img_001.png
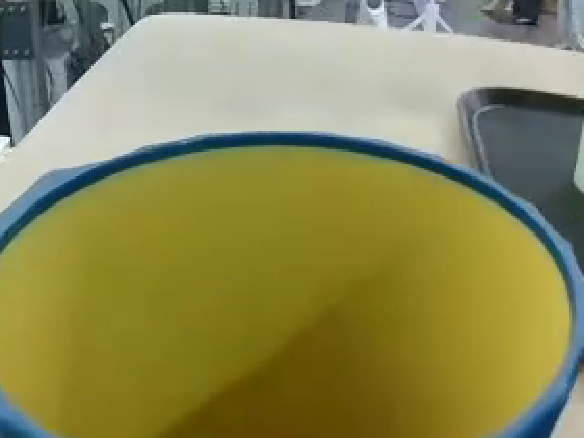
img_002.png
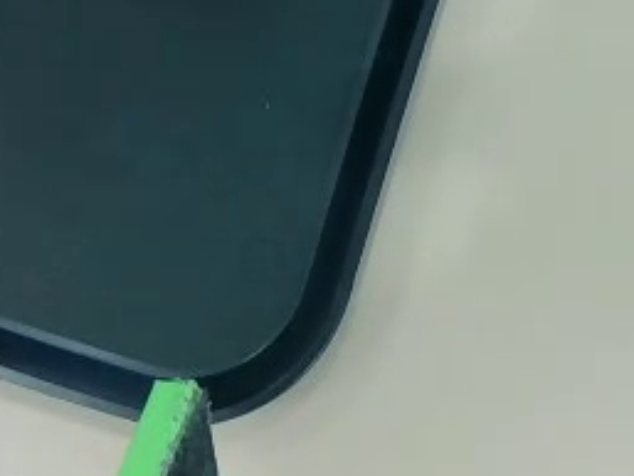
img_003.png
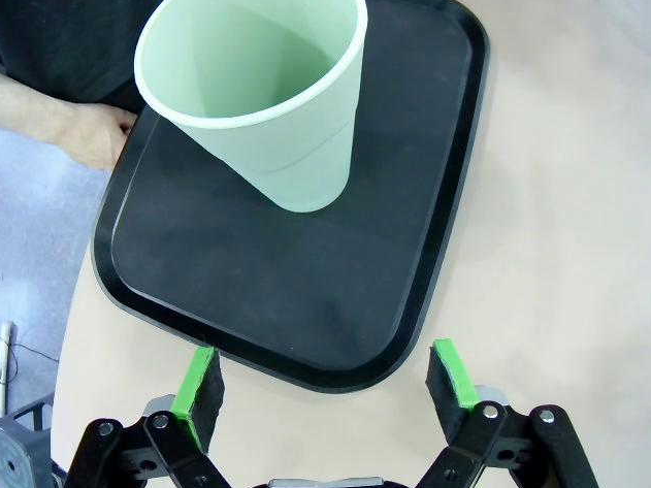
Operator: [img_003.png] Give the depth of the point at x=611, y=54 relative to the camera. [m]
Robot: 0.265
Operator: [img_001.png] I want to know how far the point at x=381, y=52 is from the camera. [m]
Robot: 0.722
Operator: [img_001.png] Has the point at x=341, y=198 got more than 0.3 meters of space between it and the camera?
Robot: No
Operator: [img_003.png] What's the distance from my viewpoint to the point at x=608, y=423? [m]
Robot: 0.216
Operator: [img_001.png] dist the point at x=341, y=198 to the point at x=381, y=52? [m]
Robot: 0.629
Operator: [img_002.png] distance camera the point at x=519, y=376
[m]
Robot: 0.323
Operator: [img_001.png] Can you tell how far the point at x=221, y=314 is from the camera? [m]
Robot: 0.127
